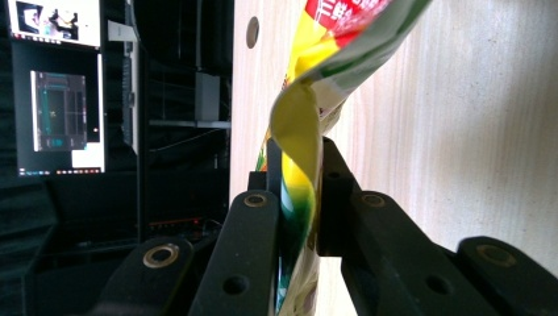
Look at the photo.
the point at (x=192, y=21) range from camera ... 46 in
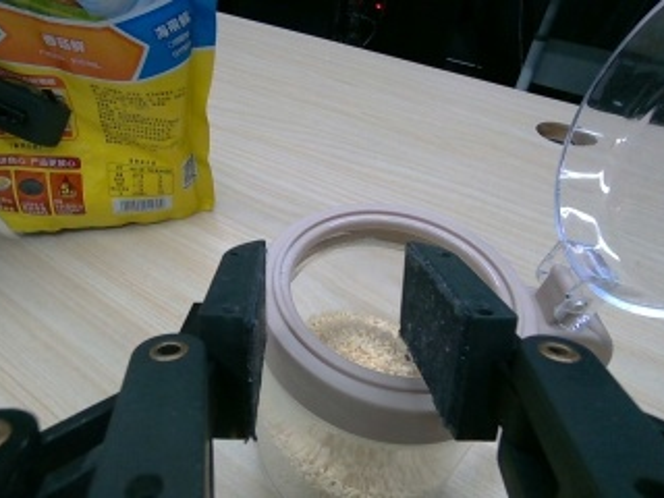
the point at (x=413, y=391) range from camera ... 4 in
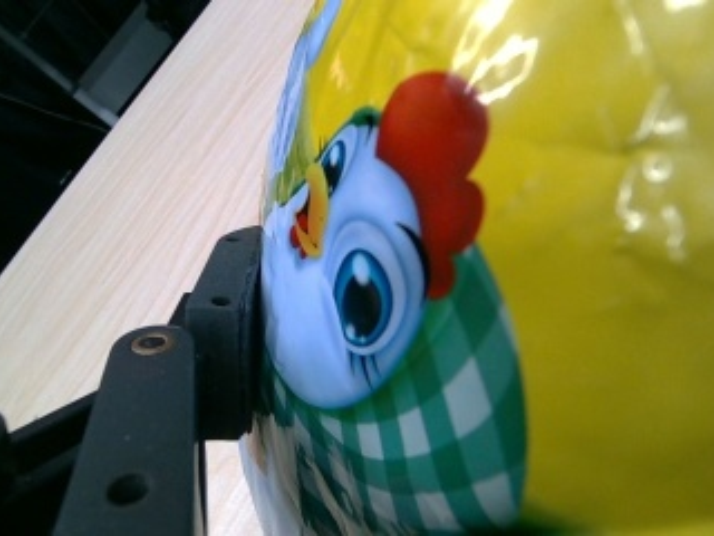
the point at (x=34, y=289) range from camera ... 15 in
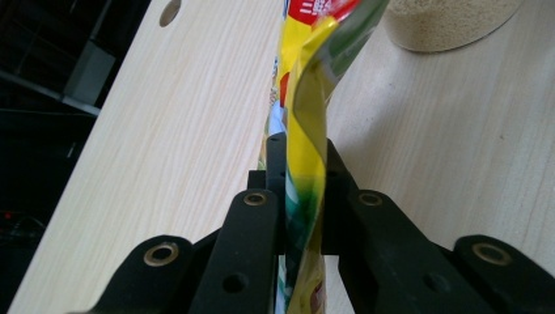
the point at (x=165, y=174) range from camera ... 12 in
